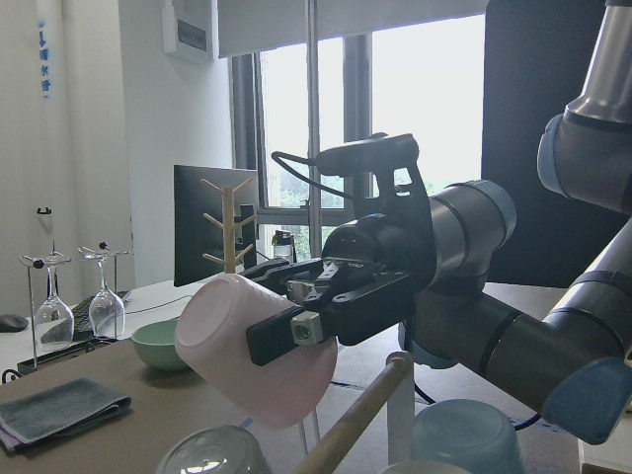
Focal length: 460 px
Between point (122, 395) and point (97, 167), the more distant from the lens is point (97, 167).
Between point (493, 200) and point (154, 259), the more distant from the lens is point (154, 259).
Between point (564, 405) and point (86, 455), the more distant from the lens is point (86, 455).
